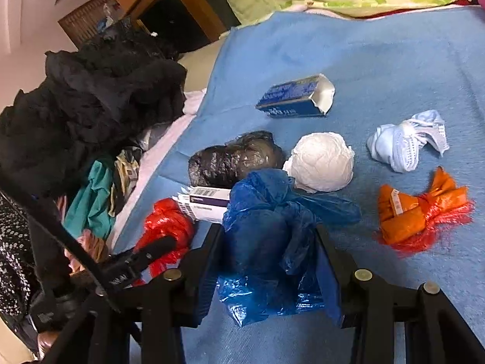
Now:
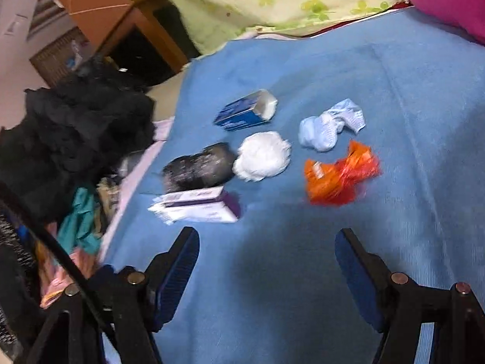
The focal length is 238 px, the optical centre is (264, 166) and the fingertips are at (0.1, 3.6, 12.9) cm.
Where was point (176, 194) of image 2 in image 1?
[207, 189]
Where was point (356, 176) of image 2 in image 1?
[445, 222]
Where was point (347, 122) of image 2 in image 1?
[433, 141]
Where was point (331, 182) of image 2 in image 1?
[414, 223]
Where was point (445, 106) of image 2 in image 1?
out of view
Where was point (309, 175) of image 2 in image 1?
[384, 206]
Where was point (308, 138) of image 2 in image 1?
[384, 153]
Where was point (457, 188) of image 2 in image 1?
out of view
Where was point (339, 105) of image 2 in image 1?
[423, 116]
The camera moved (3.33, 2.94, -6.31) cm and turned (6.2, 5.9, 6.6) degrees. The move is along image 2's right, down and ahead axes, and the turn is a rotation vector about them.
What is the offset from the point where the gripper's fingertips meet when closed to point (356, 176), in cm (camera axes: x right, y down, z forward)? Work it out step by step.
Same point in image 1: (445, 222)
Lens distortion: too large to triangulate
Depth ≈ 19.3 cm
Right of the camera ≈ 7.9 cm
Down from the camera ≈ 0.9 cm
From the fingertips = (right, down, depth) - fingertips = (7.9, 0.9, 19.3) - (0.1, 3.6, 12.9) = (7.8, -2.7, 6.4) cm
Is that point where the fingertips would close? no
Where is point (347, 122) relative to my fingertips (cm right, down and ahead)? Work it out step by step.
Same point in image 1: (433, 141)
Lens distortion: too large to triangulate
Depth ≈ 24.2 cm
Right of the camera ≈ 9.0 cm
Down from the camera ≈ -4.7 cm
From the fingertips = (right, down, depth) - fingertips = (9.0, -4.7, 24.2) - (0.1, 3.6, 12.9) = (8.9, -8.3, 11.3) cm
Is that point where the fingertips would close? no
